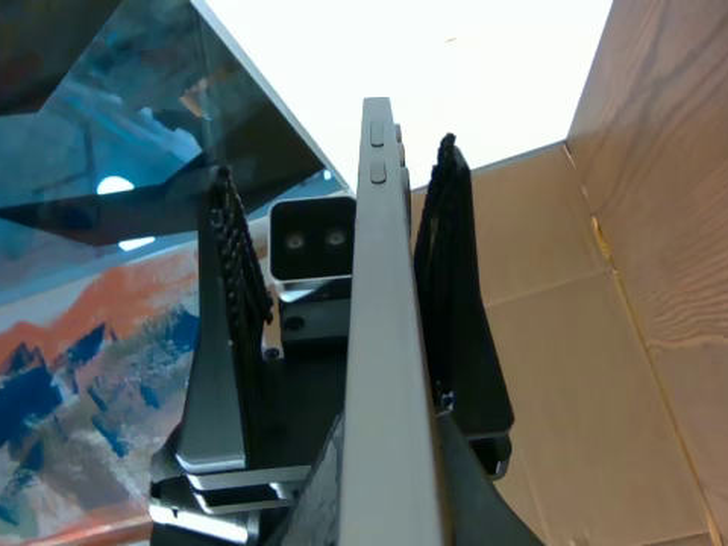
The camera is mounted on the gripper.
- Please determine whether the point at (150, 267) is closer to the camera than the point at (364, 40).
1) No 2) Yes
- 1) No
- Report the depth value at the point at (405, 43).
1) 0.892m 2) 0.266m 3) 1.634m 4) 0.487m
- 4) 0.487m
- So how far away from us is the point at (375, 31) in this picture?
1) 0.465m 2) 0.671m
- 1) 0.465m
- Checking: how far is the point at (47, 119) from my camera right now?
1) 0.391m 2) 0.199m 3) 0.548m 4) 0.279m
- 3) 0.548m
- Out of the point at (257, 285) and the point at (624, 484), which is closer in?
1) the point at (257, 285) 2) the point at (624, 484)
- 1) the point at (257, 285)
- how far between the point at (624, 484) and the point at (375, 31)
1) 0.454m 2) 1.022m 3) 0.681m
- 3) 0.681m
